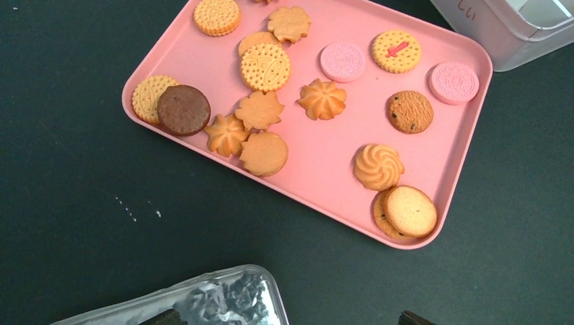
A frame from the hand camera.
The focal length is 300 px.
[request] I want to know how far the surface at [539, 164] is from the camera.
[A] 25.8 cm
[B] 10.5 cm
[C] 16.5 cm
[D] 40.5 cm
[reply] [A] 25.8 cm
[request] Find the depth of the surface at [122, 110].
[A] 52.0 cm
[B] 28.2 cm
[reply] [B] 28.2 cm
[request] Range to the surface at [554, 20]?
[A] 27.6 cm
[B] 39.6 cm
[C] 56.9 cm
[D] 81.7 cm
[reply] [A] 27.6 cm
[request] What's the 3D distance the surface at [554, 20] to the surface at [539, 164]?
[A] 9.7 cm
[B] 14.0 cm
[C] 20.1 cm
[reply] [B] 14.0 cm
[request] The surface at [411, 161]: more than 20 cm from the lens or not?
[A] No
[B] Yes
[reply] [B] Yes
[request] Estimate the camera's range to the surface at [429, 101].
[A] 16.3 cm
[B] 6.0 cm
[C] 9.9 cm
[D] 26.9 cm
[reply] [D] 26.9 cm
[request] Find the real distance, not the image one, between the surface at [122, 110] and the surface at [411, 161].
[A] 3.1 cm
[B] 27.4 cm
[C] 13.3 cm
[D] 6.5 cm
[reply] [B] 27.4 cm
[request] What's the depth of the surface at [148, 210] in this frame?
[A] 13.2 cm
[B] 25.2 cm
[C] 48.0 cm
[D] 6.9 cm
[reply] [B] 25.2 cm
